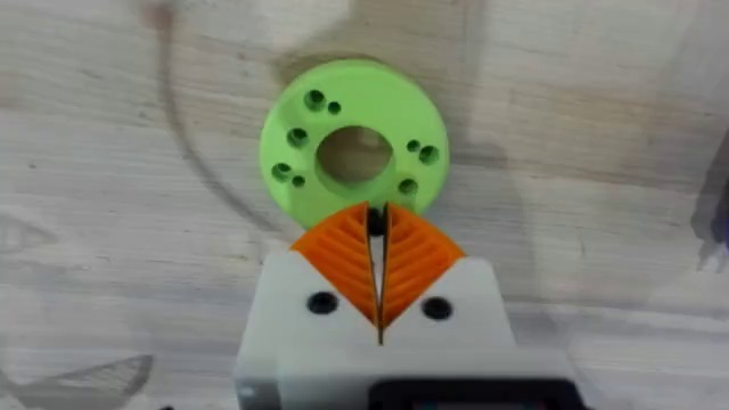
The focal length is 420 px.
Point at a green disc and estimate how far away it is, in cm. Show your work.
Position in the image: (353, 92)
Endpoints: (260, 152), (444, 128)
Size in the image = sqrt((444 - 260)**2 + (152 - 128)**2) = 186 px
Physical size ~ 8.5 cm
Distance = focal length * physical size / size in the image = 420 * 8.5 / 186 = 19.2 cm
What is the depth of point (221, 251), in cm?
24.0
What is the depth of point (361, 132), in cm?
20.6
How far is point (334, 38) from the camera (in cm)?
18.6
